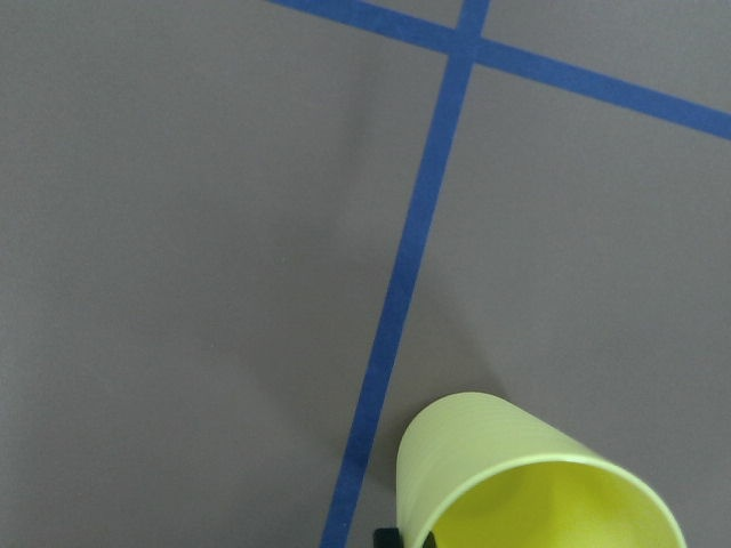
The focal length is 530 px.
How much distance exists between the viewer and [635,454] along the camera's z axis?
0.714 feet

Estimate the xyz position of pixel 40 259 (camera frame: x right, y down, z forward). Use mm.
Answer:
(-121, -6, 197)

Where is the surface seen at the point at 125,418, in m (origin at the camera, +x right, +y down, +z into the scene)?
(-0.092, 0.054, 0.202)

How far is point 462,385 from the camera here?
0.211 m

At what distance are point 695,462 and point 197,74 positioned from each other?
0.252m

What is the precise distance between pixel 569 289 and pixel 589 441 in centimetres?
6.3

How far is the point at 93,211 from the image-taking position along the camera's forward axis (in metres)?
0.197

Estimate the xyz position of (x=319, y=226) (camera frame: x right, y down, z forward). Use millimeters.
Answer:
(-18, -19, 203)

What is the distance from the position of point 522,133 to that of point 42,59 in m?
0.180

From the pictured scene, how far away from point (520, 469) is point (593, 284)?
0.257 feet

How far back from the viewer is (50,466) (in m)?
0.201

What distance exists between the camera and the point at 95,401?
0.201 m

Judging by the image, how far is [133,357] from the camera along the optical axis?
201mm

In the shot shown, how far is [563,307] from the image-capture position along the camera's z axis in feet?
0.695

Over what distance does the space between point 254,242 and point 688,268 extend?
173 millimetres

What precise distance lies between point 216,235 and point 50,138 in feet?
0.227

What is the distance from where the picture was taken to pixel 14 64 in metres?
0.192

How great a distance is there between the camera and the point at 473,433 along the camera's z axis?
166 millimetres
